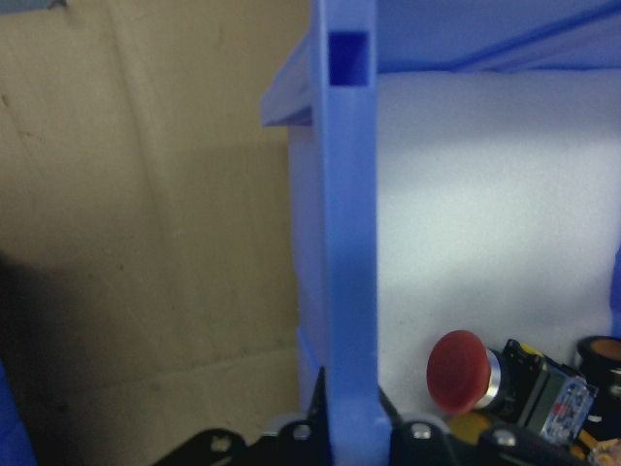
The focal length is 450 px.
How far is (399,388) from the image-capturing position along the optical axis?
0.936 ft

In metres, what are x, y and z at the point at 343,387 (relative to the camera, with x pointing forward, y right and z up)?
(0.112, 0.007, -0.039)

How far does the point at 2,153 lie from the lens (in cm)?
25.5

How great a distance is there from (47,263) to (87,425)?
0.109 meters

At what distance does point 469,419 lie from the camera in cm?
26.3

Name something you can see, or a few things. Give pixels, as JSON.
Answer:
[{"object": "red mushroom button", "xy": [458, 371]}]

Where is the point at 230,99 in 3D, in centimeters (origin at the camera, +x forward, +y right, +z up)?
(26.7, -5.0, 7.9)

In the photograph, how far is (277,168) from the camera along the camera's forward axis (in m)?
0.277

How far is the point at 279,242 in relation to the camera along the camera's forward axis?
28.5cm

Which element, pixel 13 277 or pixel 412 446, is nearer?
pixel 412 446

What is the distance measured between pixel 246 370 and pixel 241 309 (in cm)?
4.2

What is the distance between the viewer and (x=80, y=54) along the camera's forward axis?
0.252 meters

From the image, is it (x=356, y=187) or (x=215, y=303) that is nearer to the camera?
(x=356, y=187)

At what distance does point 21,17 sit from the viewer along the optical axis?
0.805 ft

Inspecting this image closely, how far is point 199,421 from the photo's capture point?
0.297 meters

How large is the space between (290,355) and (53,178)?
0.596ft
